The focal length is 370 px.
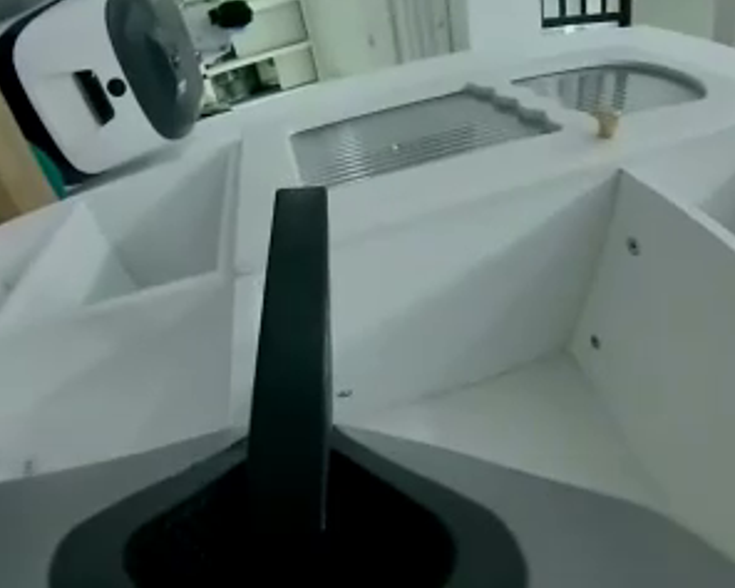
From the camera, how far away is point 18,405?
0.298 meters

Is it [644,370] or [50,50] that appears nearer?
[644,370]

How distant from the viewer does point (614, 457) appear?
0.352 metres

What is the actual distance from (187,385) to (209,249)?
28.3 cm

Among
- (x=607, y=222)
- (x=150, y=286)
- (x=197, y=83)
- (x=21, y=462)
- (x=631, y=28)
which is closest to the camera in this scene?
(x=607, y=222)

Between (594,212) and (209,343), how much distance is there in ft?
1.104

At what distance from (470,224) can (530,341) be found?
0.193 meters

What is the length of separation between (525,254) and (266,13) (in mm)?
6791

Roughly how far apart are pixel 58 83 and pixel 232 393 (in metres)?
1.133

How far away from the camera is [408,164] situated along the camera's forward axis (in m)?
0.313

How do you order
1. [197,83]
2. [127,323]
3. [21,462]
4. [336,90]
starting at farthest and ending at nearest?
1. [336,90]
2. [197,83]
3. [21,462]
4. [127,323]

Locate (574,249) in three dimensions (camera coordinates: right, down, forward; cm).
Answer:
(18.6, -3.6, 32.3)

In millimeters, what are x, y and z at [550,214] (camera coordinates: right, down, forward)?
(146, -60, 288)

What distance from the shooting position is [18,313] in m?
0.294

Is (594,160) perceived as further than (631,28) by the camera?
No

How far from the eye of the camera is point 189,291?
0.253m

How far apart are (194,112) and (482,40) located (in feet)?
5.057

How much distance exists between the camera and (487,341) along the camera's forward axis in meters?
0.381

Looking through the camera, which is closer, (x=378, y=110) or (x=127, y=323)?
(x=127, y=323)

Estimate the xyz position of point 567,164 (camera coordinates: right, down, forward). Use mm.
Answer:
(159, -96, 274)

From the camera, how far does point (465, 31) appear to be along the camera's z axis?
5.553 feet

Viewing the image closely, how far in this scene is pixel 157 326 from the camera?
0.262 meters

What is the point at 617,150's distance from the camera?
28.0 cm
